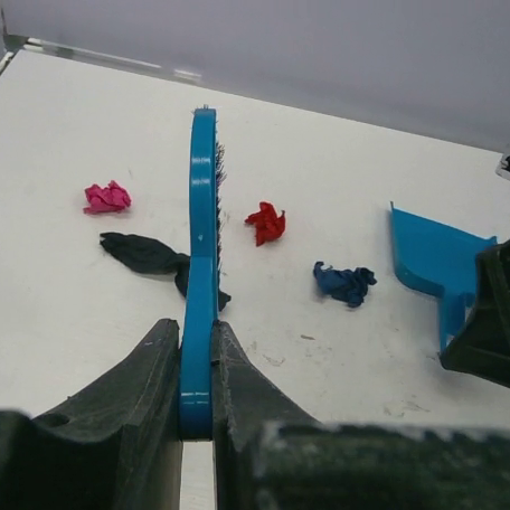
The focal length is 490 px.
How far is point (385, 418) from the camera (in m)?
0.400
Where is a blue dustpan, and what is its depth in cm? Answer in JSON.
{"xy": [434, 248], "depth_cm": 51.8}
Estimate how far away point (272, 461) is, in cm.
3.1
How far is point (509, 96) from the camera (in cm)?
63.0
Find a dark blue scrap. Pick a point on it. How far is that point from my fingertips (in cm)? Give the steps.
Where the fingertips would meet: pixel (196, 329), depth ≈ 14.9 cm
Dark blue scrap: pixel (346, 284), depth ≈ 45.7 cm
Ahead = object depth − fingertip depth = 45.7 − 14.9 = 30.8 cm
Right of the fingertips ≈ 13.1 cm
Down from the fingertips ≈ -0.7 cm
Total distance = √(ahead² + right² + down²) = √(30.8² + 13.1² + (-0.7)²) = 33.5 cm
